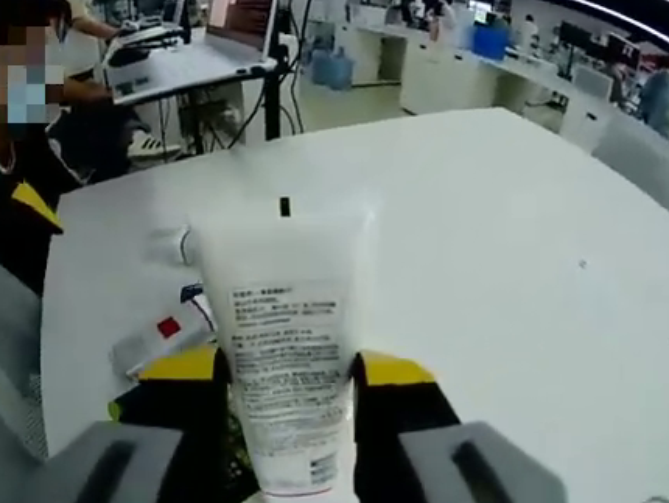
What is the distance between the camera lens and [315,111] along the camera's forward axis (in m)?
2.581

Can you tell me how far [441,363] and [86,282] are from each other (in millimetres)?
346

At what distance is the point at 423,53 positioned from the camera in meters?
2.298

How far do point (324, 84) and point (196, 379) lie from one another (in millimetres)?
3562

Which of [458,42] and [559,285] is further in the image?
[458,42]

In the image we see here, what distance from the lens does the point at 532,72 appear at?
6.466 ft

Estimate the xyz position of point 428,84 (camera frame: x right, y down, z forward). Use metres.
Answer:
(0.827, -1.352, 2.400)

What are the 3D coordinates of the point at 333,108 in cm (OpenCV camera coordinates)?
(1.3, -125.4, 268.8)

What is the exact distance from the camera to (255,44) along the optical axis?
435mm

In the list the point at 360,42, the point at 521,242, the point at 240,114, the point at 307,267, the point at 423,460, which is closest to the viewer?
the point at 423,460

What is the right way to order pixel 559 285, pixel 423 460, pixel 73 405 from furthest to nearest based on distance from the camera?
pixel 559 285 → pixel 73 405 → pixel 423 460

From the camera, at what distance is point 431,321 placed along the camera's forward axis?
286mm

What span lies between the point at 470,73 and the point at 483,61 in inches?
5.93

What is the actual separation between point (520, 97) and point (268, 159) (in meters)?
3.045

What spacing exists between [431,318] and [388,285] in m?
0.054

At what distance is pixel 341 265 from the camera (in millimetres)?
106

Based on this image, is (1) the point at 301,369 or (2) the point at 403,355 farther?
(2) the point at 403,355

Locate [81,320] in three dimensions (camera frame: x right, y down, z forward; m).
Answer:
(-0.230, 0.074, 0.234)

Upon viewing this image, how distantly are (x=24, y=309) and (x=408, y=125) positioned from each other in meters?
0.722

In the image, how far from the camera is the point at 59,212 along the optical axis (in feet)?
1.107

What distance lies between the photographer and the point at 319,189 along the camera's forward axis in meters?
0.431

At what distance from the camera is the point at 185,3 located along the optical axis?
930 millimetres

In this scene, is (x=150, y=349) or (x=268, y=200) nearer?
(x=150, y=349)
